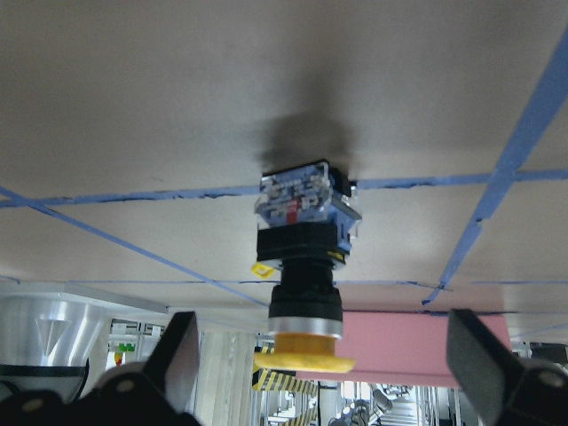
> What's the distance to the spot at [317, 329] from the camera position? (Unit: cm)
14.6
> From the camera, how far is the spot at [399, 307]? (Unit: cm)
57.8
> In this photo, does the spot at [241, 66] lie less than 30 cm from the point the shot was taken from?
yep
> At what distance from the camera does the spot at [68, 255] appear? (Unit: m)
0.354
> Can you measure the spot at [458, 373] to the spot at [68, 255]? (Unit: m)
0.329
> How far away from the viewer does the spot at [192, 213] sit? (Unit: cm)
23.1
